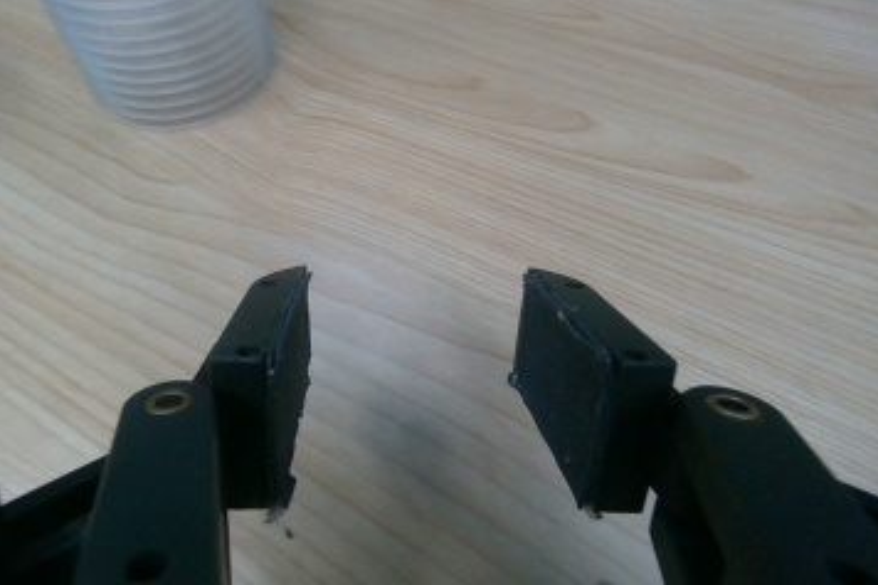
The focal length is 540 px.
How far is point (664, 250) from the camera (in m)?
0.155
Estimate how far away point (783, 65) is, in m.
0.198
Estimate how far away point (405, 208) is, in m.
0.167
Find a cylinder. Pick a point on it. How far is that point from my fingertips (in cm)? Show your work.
Where the fingertips would meet: pixel (404, 319), depth: about 11.2 cm
Cylinder: pixel (166, 55), depth: about 16.7 cm
Ahead = object depth - fingertip depth = 16.7 - 11.2 = 5.5 cm
Right of the fingertips: about -7.0 cm
Down from the fingertips: about -7.9 cm
Straight-line distance = sqrt(ahead^2 + right^2 + down^2) = sqrt(5.5^2 + (-7.0)^2 + (-7.9)^2) = 11.9 cm
